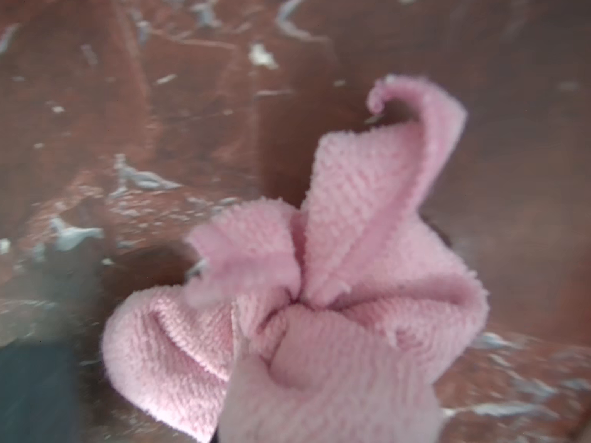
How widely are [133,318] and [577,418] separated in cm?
16.0

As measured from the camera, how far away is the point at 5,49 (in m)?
0.07

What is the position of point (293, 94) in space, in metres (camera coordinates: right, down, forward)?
(-0.001, -0.033, 0.073)

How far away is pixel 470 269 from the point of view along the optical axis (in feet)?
0.29

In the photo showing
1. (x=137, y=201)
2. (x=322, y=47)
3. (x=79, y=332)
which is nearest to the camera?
(x=322, y=47)

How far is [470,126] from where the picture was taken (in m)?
0.07

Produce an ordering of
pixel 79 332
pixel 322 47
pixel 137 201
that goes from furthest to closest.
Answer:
1. pixel 79 332
2. pixel 137 201
3. pixel 322 47

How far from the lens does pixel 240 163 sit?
0.08 m

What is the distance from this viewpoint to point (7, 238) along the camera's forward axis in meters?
0.10

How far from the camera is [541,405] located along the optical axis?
105 mm

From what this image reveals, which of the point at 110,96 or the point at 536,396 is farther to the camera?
the point at 536,396

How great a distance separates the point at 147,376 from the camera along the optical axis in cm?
8.7

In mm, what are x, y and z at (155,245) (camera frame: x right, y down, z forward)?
(-55, 9, 96)

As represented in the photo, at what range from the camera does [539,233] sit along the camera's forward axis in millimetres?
81

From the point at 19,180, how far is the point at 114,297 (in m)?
0.06

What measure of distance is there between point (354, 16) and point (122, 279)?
12.0 centimetres

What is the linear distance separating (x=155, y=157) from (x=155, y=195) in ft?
0.04

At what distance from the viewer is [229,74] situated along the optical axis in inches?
2.84

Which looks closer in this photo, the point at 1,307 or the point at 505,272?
the point at 505,272

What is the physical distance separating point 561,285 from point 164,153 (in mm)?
129

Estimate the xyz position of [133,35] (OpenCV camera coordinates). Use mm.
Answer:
(-47, -50, 70)

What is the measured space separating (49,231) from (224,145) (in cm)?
8.6
